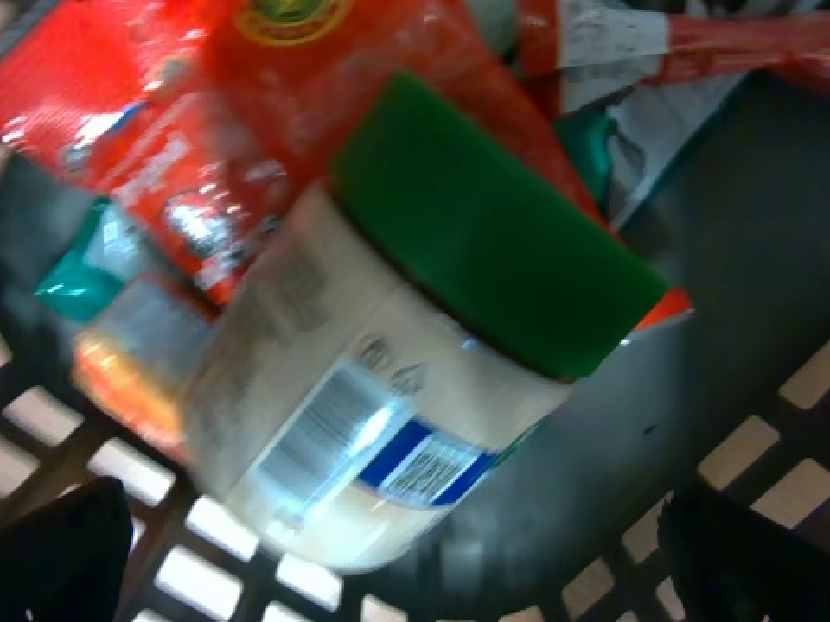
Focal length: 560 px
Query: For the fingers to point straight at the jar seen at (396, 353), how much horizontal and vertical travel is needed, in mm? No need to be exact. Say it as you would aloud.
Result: right: two millimetres, up: twenty-eight millimetres
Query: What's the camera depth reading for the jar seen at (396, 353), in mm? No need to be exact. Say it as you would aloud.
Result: eighty-seven millimetres
